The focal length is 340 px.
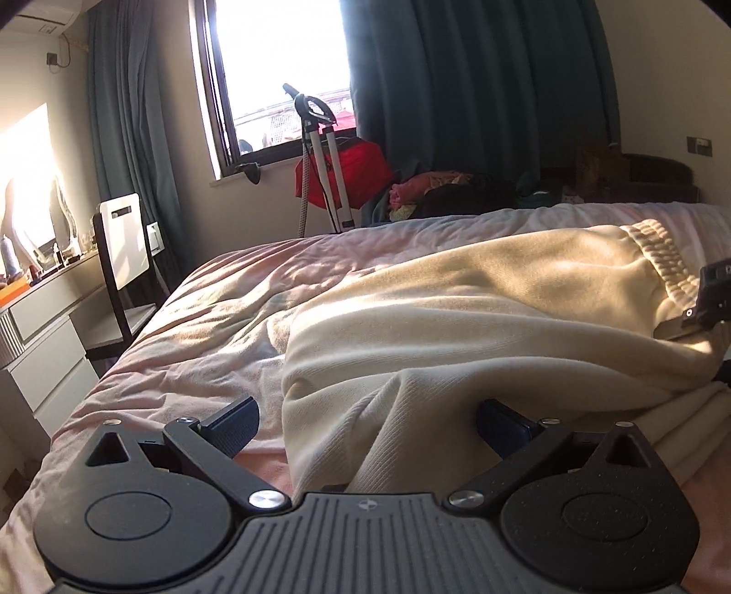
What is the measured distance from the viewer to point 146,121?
1.333 meters

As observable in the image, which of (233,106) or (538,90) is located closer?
(538,90)

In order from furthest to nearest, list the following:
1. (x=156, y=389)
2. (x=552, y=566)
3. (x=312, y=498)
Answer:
(x=156, y=389), (x=312, y=498), (x=552, y=566)

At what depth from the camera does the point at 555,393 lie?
4.99 inches

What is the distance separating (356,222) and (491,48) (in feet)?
3.797

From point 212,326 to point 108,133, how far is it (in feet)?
6.048

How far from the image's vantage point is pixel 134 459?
6.2 cm

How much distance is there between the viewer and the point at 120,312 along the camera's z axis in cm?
106.7

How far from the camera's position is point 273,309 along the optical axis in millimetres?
453

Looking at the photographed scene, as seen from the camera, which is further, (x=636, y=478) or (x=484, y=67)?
(x=484, y=67)

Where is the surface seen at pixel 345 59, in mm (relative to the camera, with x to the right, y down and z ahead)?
(-135, -1333, 1398)

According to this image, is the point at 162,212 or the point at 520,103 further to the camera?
the point at 162,212

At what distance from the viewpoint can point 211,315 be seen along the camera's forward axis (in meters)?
0.445

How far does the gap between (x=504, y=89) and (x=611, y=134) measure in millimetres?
676

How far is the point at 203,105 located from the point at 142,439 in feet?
6.532

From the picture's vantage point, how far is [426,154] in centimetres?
146.7

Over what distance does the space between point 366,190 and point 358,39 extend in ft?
2.700

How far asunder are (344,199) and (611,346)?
125.4 cm

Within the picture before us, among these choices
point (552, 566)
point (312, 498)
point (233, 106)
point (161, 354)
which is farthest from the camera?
point (233, 106)

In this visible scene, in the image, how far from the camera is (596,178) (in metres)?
1.211

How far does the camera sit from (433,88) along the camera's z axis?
1358mm

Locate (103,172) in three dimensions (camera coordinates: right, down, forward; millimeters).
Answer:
(-1554, -836, 1384)

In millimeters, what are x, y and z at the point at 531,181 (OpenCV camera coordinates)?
(658, -554, 1211)
